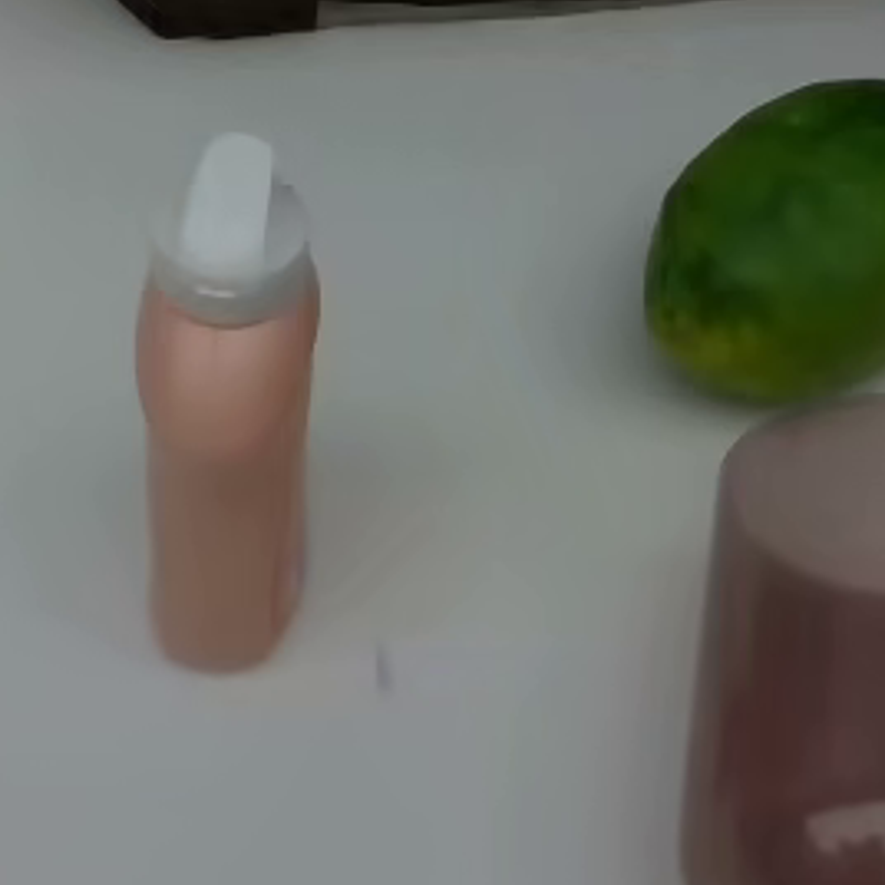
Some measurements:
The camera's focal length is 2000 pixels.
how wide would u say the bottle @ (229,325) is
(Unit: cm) About 2.9 cm
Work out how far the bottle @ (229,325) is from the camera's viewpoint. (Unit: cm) About 33.5 cm
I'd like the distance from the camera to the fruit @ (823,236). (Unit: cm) About 41.3 cm
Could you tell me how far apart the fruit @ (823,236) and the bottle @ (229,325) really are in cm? About 14.6 cm
